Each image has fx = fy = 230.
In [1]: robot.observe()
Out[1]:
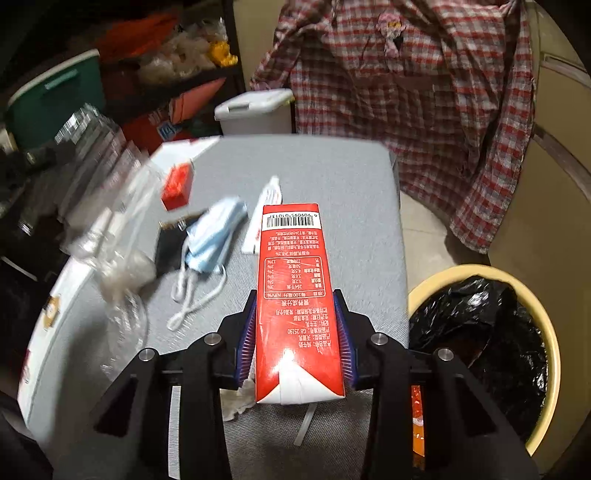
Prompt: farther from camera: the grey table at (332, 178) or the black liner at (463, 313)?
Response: The grey table lies farther out.

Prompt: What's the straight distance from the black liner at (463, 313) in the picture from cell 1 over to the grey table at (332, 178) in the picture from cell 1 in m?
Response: Estimated: 0.233 m.

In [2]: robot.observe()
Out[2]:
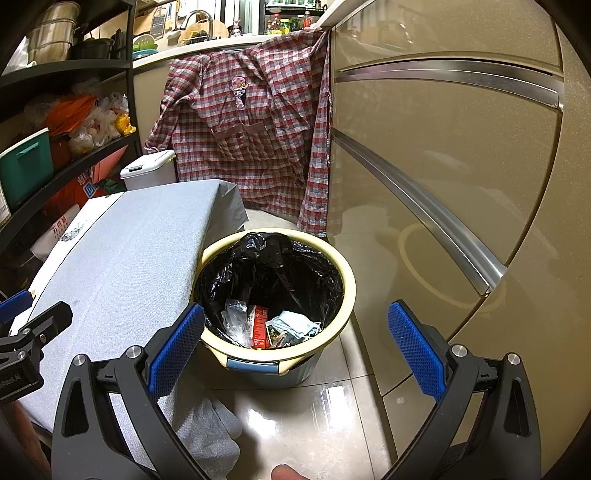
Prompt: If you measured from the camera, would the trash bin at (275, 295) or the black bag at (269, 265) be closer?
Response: Should be the black bag.

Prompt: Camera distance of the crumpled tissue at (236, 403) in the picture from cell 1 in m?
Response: Roughly 0.122 m.

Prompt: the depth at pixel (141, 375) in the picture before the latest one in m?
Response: 0.052 m or so.

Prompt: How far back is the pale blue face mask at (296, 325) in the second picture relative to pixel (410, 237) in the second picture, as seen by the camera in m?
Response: By about 0.192 m.

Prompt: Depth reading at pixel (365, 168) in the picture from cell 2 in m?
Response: That's 0.408 m.

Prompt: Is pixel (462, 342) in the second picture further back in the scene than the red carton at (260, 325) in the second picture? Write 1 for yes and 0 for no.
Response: 0

